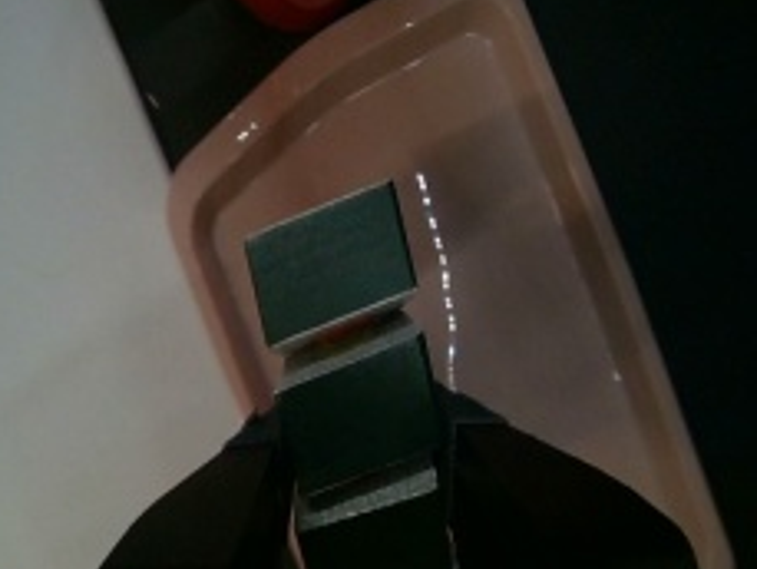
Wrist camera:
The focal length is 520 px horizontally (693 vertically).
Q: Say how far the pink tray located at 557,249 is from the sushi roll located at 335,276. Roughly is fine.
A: 0.13 m
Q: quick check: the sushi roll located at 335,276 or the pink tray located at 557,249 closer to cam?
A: the sushi roll
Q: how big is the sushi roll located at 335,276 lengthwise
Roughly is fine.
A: 0.03 m
